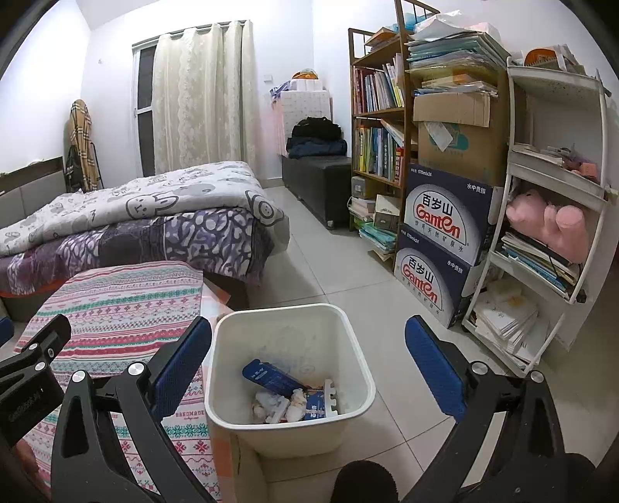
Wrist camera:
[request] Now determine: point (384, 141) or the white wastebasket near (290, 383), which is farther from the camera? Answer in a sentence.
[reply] Of the pair point (384, 141) and the white wastebasket near (290, 383), the one farther out is point (384, 141).
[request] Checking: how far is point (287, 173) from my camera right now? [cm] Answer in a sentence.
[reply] The distance between the lens and point (287, 173) is 219.3 cm.
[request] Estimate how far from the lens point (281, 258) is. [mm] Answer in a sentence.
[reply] The distance between the lens and point (281, 258) is 1125 mm.
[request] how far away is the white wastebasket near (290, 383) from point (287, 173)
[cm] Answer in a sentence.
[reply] The straight-line distance between point (287, 173) and the white wastebasket near (290, 383) is 203.1 cm.
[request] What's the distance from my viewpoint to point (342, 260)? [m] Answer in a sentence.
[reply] The depth of point (342, 260) is 1.093 m.
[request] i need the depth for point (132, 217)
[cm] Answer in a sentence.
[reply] From the viewpoint of this photo, point (132, 217) is 61.8 cm away.
